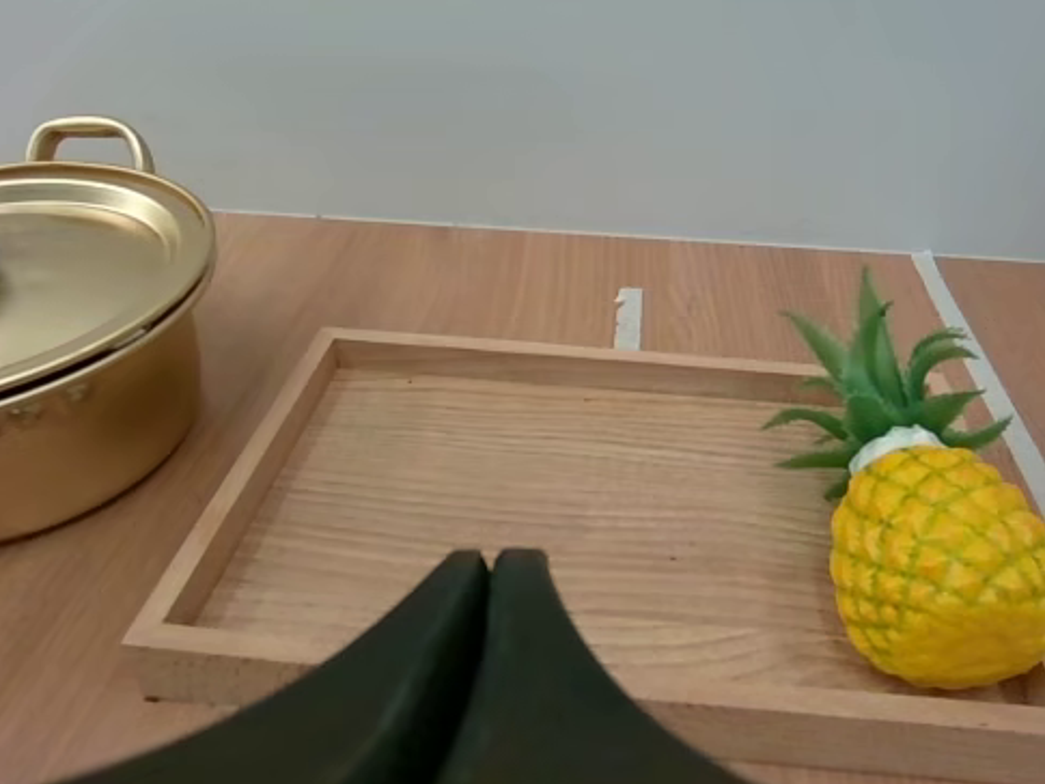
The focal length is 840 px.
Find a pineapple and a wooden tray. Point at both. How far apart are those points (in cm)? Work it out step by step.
Pineapple: pixel (951, 576), depth ~ 20.8 cm
Wooden tray: pixel (403, 449), depth ~ 31.7 cm
Offset across the image ~ 16.2 cm
Depth offset = 31.7 - 20.8 = 10.9 cm
Total distance = sqrt(offset across the image**2 + depth offset**2) = sqrt(16.2**2 + 10.9**2) = 19.5 cm
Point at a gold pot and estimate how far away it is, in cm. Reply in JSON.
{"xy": [50, 285], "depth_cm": 28.3}
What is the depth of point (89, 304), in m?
0.28
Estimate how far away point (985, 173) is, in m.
0.45
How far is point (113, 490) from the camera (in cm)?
29.5
